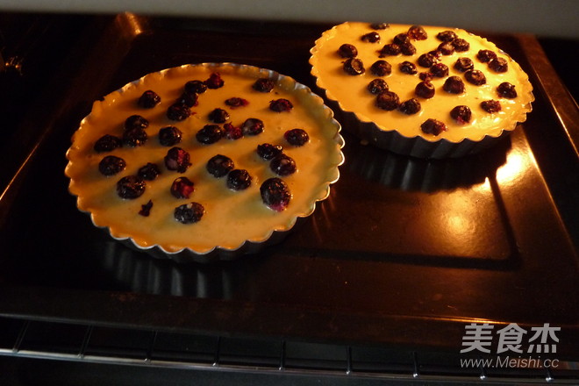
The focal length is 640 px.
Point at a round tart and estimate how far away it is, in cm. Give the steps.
Location: (204, 160)
Edge pixels: (67, 174), (341, 145)
Span in pixels = √((341 − 67)² + (174 − 145)²) = 276 px
Physical span ≈ 16.3 cm
Depth = focal length × physical span / span in pixels = 640 × 16.3 / 276 = 37.8 cm
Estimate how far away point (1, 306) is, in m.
0.305
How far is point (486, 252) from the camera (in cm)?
37.0
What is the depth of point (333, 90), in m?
0.429
